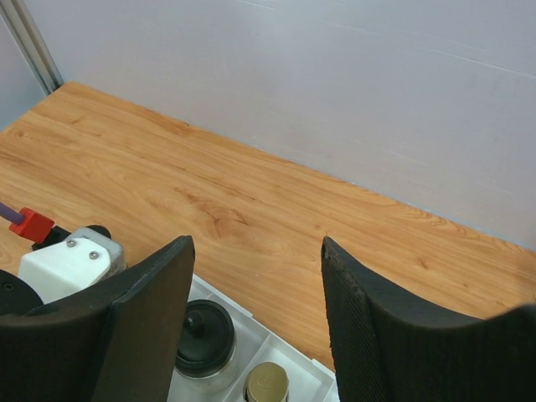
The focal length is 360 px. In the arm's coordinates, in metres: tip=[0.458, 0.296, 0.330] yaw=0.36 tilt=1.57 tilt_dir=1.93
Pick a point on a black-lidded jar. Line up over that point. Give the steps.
Black-lidded jar: pixel (205, 362)
Spot straight below the gripper: below the picture
Offset right in the picture ~ -0.042 m
Offset up in the picture ~ 0.008 m
Picture right, in the arm's axes = (cos(yaw), sin(yaw)) = (cos(0.36), sin(0.36)) = (0.936, 0.352)
Picture up, in the arm's axes = (-sin(yaw), cos(yaw)) = (-0.352, 0.936)
Move = offset right * picture right + offset up * picture up = -0.042 * (0.936, 0.352) + 0.008 * (-0.352, 0.936) = (-0.042, -0.007) m
Goal = tip + move = (0.458, 0.296) + (-0.042, -0.007) = (0.416, 0.289) m
Distance to move = sqrt((-0.042)**2 + (-0.007)**2) = 0.043 m
Lined up to begin with (within 0.02 m)? 0.043 >= 0.02, so no
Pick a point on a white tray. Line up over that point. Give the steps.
White tray: pixel (262, 347)
Spot straight below the gripper: below the picture
Offset right in the picture ~ 0.007 m
Offset up in the picture ~ 0.053 m
Picture right, in the arm's axes = (cos(yaw), sin(yaw)) = (cos(0.36), sin(0.36)) = (0.936, 0.352)
Picture up, in the arm's axes = (-sin(yaw), cos(yaw)) = (-0.352, 0.936)
Move = offset right * picture right + offset up * picture up = 0.007 * (0.936, 0.352) + 0.053 * (-0.352, 0.936) = (-0.012, 0.052) m
Goal = tip + move = (0.458, 0.296) + (-0.012, 0.052) = (0.446, 0.348) m
Distance to move = sqrt((-0.012)**2 + 0.052**2) = 0.053 m
Lined up to begin with (within 0.02 m)? 0.053 >= 0.02, so no
